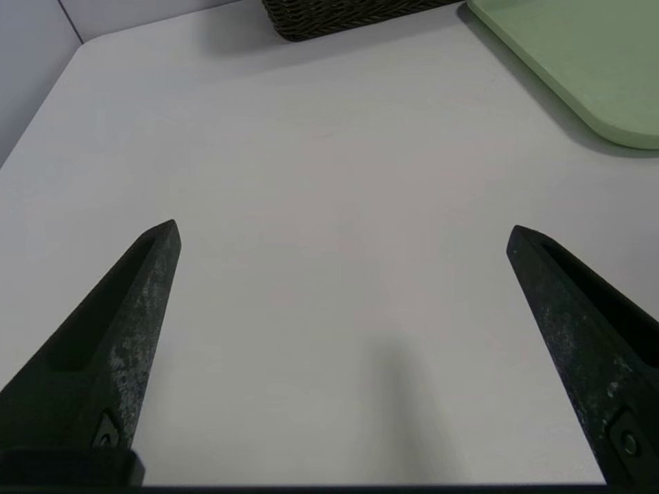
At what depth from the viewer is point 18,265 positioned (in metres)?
0.273

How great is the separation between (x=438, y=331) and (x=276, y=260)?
9.3 centimetres

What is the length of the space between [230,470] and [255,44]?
0.402 m

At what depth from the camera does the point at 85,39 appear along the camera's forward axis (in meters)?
0.555

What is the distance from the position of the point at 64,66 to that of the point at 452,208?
515 mm

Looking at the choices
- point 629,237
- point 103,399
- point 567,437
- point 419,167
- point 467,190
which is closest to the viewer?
point 103,399

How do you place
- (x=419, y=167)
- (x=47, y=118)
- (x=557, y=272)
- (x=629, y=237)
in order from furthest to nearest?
(x=47, y=118), (x=419, y=167), (x=629, y=237), (x=557, y=272)

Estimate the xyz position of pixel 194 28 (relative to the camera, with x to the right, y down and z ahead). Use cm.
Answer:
(-15.9, -25.7, 51.2)

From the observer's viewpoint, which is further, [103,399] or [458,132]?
[458,132]

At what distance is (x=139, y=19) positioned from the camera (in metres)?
0.549

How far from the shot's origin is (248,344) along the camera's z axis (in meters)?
0.206

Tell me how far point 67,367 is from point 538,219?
21.9 centimetres

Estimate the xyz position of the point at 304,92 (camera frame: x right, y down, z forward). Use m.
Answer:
(-0.021, -0.126, 0.360)

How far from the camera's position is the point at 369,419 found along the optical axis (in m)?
0.173

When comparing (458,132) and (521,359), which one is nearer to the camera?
(521,359)

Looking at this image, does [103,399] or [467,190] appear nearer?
[103,399]

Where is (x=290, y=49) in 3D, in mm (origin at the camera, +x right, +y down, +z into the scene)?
(-38, -190, 423)

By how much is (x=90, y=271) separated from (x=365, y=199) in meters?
0.170

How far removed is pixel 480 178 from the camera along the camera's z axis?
25.6 cm

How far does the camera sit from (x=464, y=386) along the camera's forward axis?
176mm

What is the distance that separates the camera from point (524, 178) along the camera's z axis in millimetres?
250

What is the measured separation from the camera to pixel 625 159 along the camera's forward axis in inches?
9.69

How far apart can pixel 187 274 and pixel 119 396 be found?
6.65 inches
